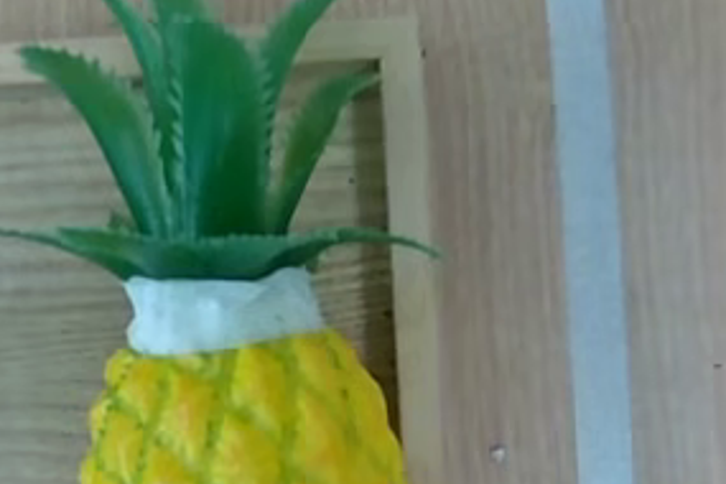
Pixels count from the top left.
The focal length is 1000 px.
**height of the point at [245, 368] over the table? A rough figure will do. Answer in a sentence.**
The point at [245, 368] is 6 cm above the table.

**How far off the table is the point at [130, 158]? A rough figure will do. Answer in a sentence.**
Measured up from the table, the point at [130, 158] is at 6 cm.

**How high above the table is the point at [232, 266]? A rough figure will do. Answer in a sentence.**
The point at [232, 266] is 6 cm above the table.

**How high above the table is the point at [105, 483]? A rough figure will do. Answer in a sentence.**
Measured up from the table, the point at [105, 483] is at 6 cm.

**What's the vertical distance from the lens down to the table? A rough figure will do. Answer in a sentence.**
The lens's height over the table is 21 cm.

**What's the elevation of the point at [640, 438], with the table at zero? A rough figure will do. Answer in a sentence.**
Relative to the table, the height of the point at [640, 438] is 0 cm.

